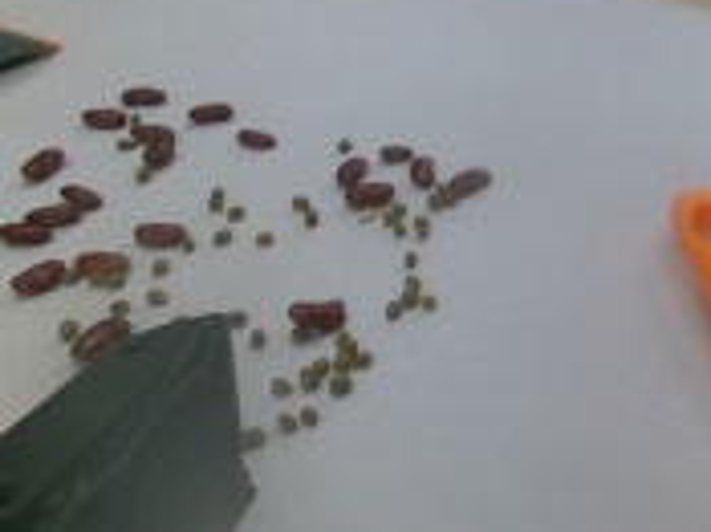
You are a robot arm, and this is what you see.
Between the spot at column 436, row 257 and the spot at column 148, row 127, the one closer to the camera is the spot at column 436, row 257.
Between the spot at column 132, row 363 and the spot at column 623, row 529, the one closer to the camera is the spot at column 132, row 363.
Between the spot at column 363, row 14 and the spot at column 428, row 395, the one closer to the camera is the spot at column 428, row 395.
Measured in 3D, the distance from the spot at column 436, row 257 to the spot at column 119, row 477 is 0.19 m.
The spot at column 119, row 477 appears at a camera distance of 0.07 m.
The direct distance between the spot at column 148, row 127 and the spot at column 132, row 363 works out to 0.26 m.
